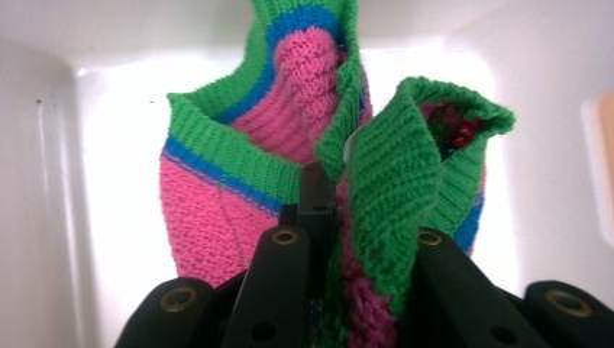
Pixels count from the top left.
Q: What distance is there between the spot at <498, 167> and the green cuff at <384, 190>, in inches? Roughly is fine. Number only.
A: 6
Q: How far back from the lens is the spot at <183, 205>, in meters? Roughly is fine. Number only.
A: 0.13
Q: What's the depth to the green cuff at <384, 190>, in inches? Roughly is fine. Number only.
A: 3
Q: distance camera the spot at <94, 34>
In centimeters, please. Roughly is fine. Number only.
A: 15
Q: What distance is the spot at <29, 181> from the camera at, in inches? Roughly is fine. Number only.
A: 6
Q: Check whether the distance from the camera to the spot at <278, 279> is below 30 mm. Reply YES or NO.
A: NO
